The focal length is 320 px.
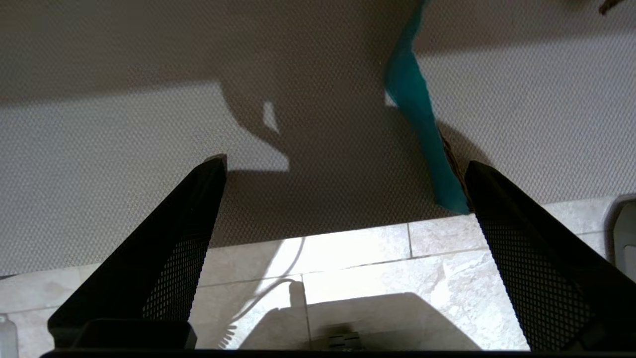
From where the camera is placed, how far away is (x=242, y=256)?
59.7cm

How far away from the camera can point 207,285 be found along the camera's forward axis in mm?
601
